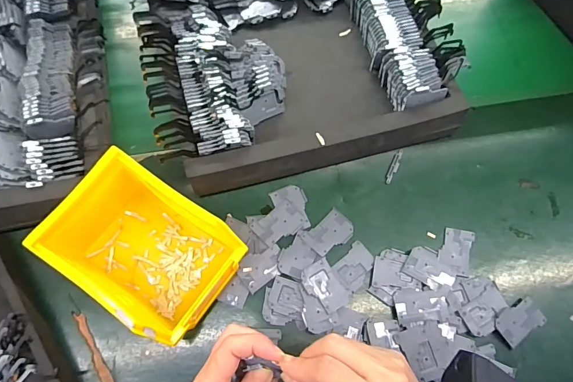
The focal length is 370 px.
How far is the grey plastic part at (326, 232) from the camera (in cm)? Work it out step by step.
Opposite edges: (311, 248), (348, 219)
Real size ≈ 4.7 cm
Apparent size = √((348 - 311)² + (248 - 219)²) = 47 px
Depth = focal length · real size / apparent size = 370 · 4.7 / 47 = 37.0 cm
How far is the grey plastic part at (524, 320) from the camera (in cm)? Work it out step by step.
Opposite edges: (501, 338), (538, 308)
Real size ≈ 4.5 cm
Apparent size = √((538 - 501)² + (338 - 308)²) = 48 px
Depth = focal length · real size / apparent size = 370 · 4.5 / 48 = 34.7 cm
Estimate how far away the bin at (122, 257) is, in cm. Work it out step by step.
Opposite edges: (68, 194), (211, 306)
Real size ≈ 15.8 cm
Apparent size = √((211 - 68)² + (306 - 194)²) = 182 px
Depth = focal length · real size / apparent size = 370 · 15.8 / 182 = 32.1 cm
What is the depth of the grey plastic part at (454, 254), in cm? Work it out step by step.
Opposite edges: (463, 230), (455, 275)
Real size ≈ 4.6 cm
Apparent size = √((463 - 455)² + (275 - 230)²) = 46 px
Depth = focal length · real size / apparent size = 370 · 4.6 / 46 = 37.0 cm
